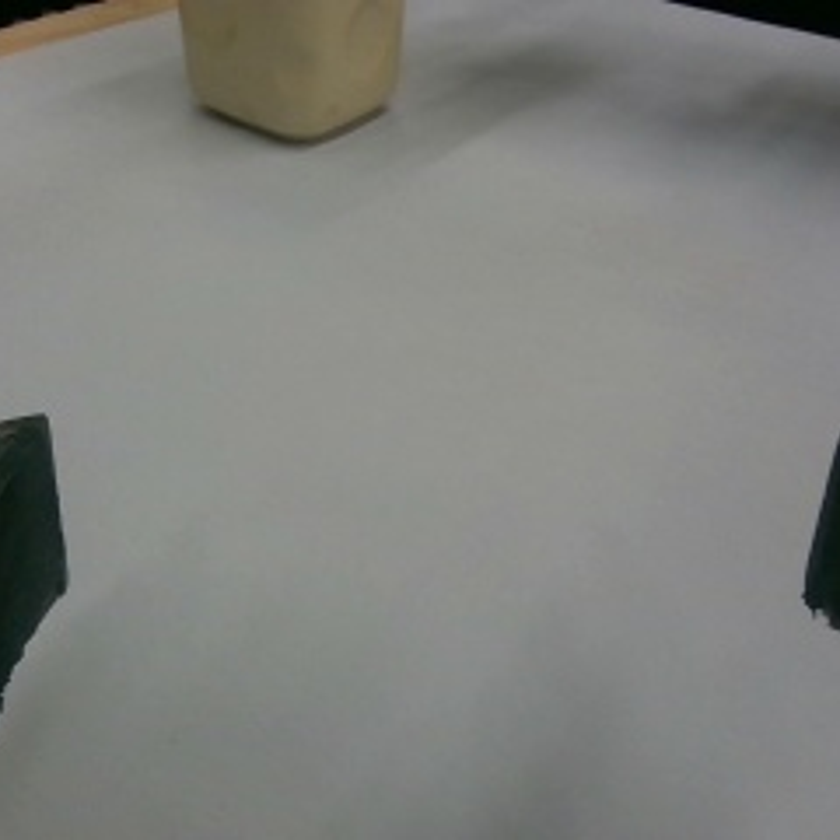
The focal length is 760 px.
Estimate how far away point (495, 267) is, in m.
0.282
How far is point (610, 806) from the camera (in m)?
0.147
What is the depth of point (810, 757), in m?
0.156
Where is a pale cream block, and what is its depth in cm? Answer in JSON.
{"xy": [295, 61], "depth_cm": 31.6}
